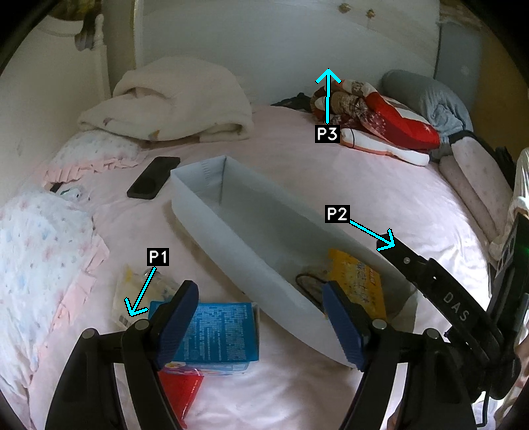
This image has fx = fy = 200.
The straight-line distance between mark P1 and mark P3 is 128.5 centimeters.
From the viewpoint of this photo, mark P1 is 19.5 centimeters away.
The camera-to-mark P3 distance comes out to 82.6 centimeters.
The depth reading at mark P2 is 13.6 centimeters.
